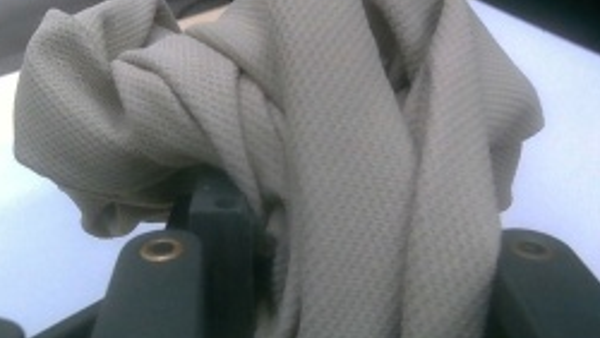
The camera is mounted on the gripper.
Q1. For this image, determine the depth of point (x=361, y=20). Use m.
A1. 0.082

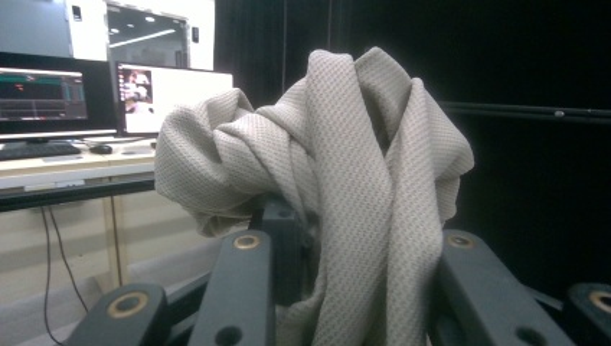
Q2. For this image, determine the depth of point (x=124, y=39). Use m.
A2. 3.854

